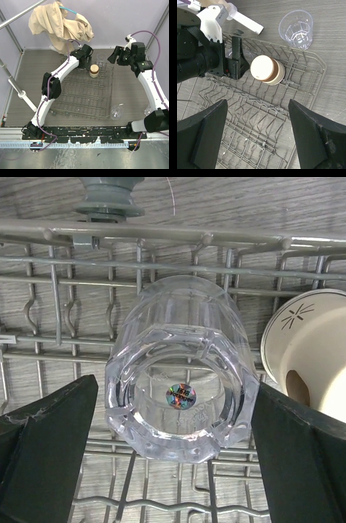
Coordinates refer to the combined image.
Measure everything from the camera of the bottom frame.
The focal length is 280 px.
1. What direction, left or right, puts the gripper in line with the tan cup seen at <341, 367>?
right
